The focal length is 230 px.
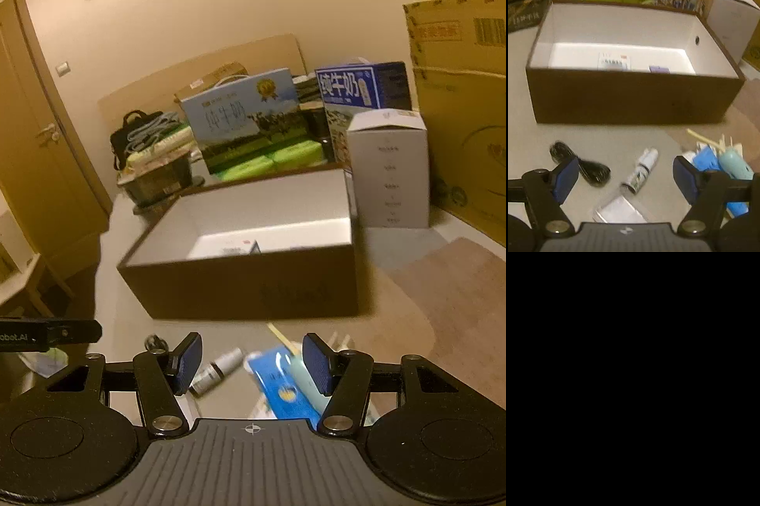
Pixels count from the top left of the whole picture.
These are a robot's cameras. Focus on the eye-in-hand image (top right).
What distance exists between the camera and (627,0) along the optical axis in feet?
1.942

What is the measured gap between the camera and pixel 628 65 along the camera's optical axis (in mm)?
435

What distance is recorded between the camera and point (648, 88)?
0.331m

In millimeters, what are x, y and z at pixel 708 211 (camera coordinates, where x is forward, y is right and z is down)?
(72, 25, 29)

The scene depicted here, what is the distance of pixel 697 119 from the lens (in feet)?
1.359

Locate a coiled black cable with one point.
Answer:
(582, 166)

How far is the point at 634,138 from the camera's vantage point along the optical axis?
38.6 cm

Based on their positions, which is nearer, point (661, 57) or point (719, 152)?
point (719, 152)

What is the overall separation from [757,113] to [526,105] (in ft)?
1.605

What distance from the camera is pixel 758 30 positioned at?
1.763 feet

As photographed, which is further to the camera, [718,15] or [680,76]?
[718,15]

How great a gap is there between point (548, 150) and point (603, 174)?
97 mm

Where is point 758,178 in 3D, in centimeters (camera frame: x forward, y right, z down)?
(8.8, 5.3, 2.4)

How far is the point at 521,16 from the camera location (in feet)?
1.645

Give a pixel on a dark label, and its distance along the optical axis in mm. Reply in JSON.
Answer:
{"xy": [640, 171], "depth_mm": 324}

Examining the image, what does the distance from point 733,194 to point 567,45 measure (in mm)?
510

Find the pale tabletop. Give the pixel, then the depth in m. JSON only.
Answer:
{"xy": [508, 81], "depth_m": 0.412}

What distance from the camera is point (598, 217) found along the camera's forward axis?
295 mm

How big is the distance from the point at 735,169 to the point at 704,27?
0.324 metres

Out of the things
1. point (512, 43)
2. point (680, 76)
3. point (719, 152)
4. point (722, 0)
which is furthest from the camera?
point (512, 43)
